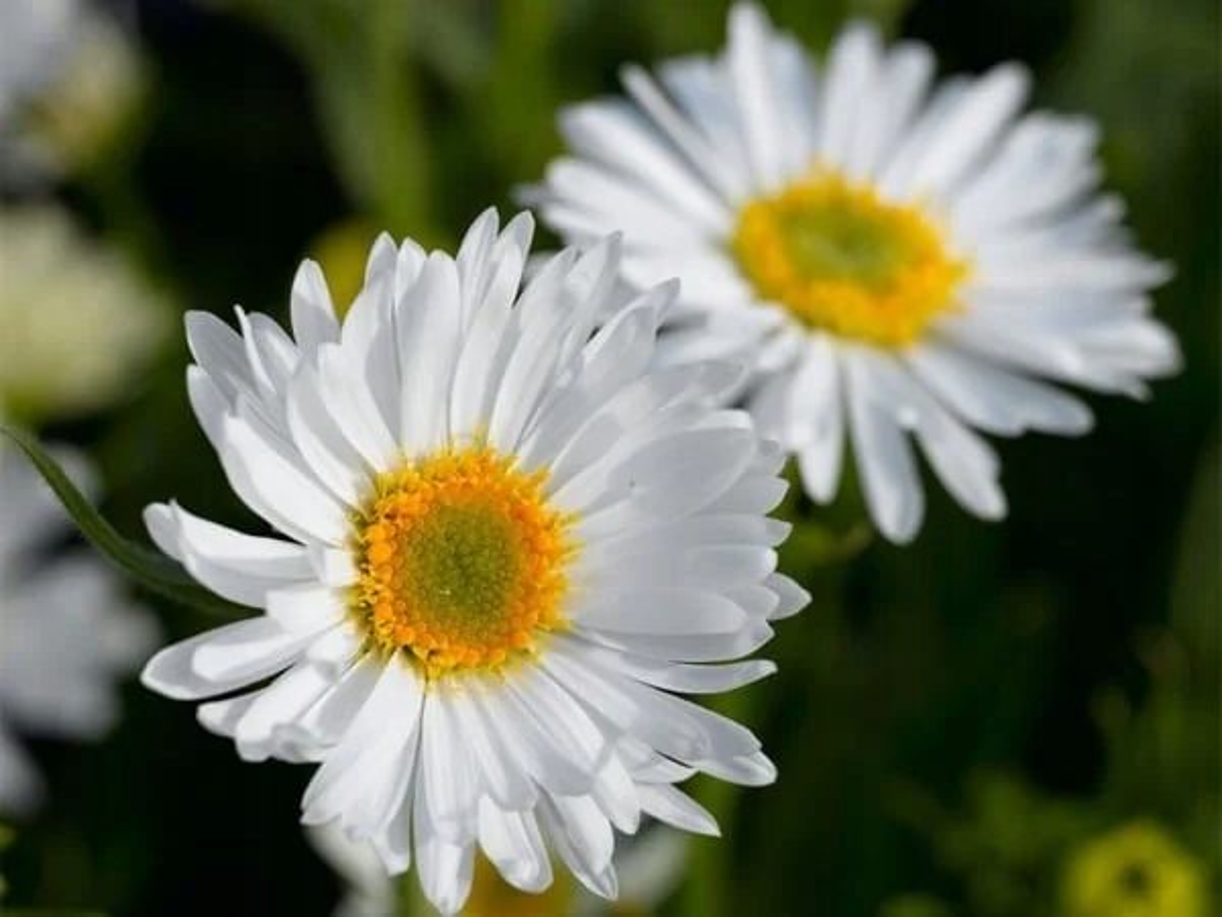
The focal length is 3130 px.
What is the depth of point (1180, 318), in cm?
20.6
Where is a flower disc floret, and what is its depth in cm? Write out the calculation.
Position in the image: (848, 259)
Edges: (738, 223), (954, 298)
Size in pixels = √((954 - 738)² + (298 - 223)²) = 229 px
Real size ≈ 1.2 cm
Distance = focal length × real size / size in pixels = 3130 × 1.2 / 229 = 16.4 cm
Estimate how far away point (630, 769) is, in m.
0.131
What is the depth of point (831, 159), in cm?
17.8
